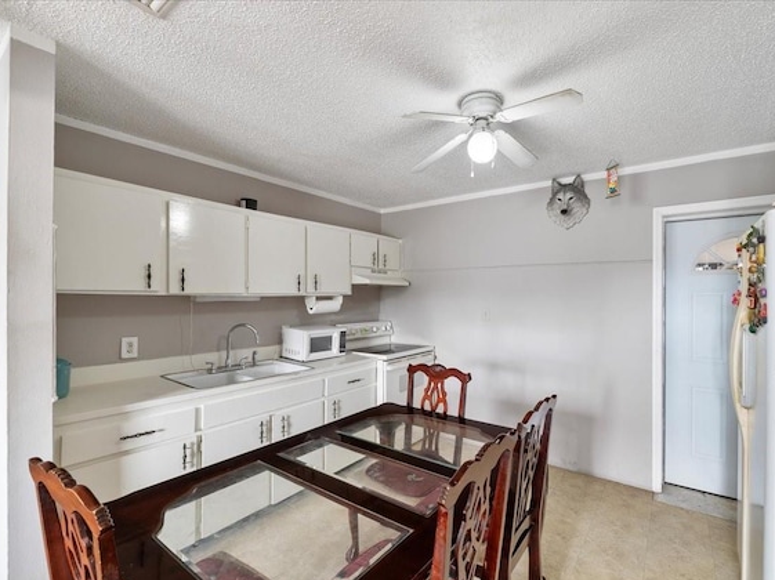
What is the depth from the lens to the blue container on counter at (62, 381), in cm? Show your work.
Edge pixels: (63, 358), (62, 399)
Real span parallel to the image plane ≈ 20.2 cm
Apparent span = √((63 - 62)² + (399 - 358)²) = 41 px
Focal length ≈ 380 px
Distance = focal length × real span / apparent span = 380 × 20.2 / 41 = 187.2 cm
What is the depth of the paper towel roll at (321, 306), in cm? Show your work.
Edge pixels: (304, 305), (342, 304)
Real span parallel to the image plane ≈ 33.1 cm
Apparent span = √((342 - 304)² + (305 - 304)²) = 38 px
Distance = focal length × real span / apparent span = 380 × 33.1 / 38 = 331.0 cm
